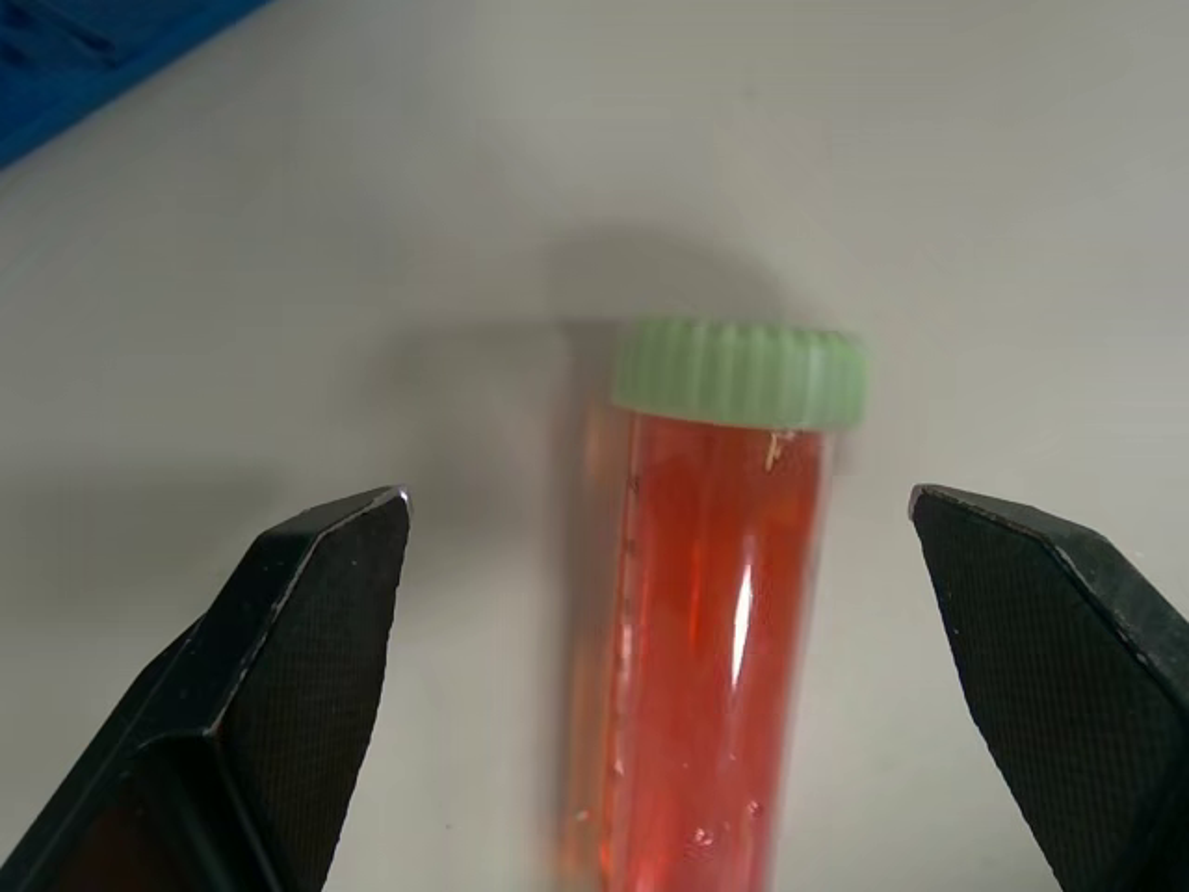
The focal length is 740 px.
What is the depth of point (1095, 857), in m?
0.064
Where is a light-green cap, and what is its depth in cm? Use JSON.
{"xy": [719, 372], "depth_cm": 9.7}
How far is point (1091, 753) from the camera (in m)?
0.066
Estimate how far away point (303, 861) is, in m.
0.065
